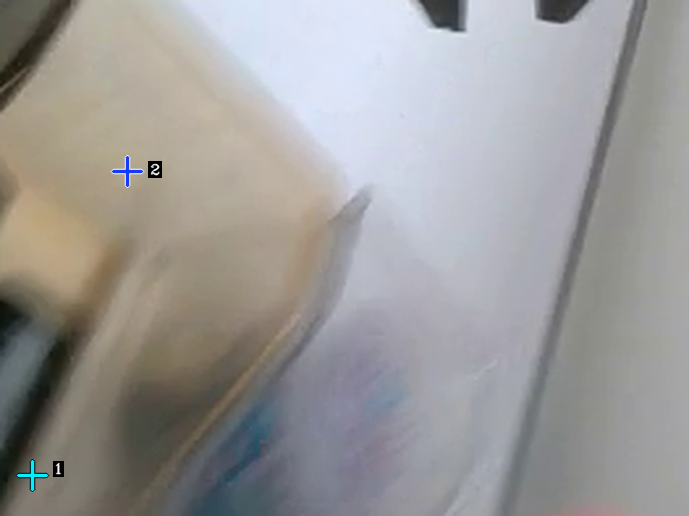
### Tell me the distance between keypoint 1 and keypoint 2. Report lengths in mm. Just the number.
85

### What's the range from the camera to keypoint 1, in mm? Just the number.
238

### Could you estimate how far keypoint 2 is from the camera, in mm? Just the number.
285

